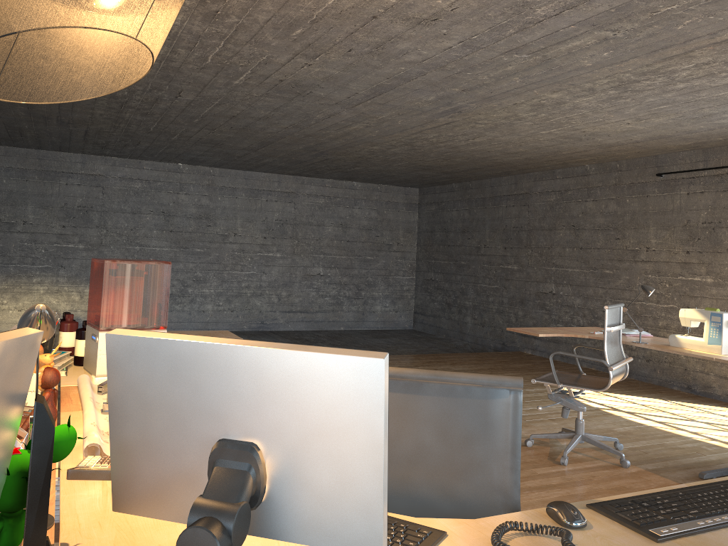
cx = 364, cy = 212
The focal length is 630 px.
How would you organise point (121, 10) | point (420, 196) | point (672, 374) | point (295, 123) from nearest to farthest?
1. point (121, 10)
2. point (295, 123)
3. point (672, 374)
4. point (420, 196)

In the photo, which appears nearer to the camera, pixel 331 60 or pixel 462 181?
pixel 331 60

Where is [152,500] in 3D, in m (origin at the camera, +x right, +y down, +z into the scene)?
(-0.35, 0.48, 1.04)

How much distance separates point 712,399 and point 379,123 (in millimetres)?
4246

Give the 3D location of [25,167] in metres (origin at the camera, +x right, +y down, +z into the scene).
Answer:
(-4.79, -0.63, 8.86)

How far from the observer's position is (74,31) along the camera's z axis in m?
1.60

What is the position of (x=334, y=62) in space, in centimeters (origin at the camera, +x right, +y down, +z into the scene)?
(-20, -99, 415)

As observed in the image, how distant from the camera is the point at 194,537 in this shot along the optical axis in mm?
873

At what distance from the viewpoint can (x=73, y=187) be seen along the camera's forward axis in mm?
9126

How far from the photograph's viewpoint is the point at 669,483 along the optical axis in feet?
12.2

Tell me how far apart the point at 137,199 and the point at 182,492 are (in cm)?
907

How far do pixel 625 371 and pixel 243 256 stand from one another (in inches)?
275

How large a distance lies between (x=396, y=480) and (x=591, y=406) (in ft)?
15.7

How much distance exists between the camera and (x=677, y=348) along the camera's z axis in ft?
13.7

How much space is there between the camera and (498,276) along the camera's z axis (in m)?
9.36

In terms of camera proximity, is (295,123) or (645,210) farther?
(645,210)

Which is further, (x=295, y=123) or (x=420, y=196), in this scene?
(x=420, y=196)

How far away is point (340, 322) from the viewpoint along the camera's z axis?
1087cm

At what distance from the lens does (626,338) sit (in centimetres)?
466

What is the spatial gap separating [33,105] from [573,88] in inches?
191

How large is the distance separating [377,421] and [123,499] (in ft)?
1.56

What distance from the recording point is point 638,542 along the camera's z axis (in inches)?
48.0

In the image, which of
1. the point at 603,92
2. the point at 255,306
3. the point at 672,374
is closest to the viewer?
the point at 603,92
